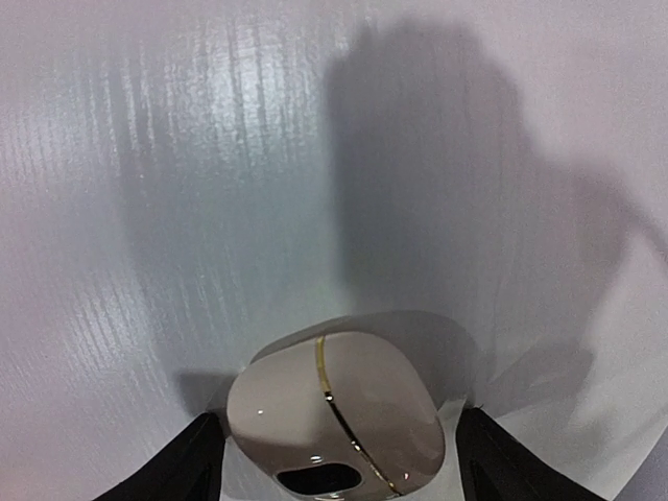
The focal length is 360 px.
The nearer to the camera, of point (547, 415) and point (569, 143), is point (569, 143).
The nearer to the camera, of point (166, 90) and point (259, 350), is point (166, 90).
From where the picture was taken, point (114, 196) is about 67 millimeters away.
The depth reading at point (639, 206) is 71 millimeters.
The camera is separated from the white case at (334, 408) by 66 millimeters.
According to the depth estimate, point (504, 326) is 82 millimeters from the camera.
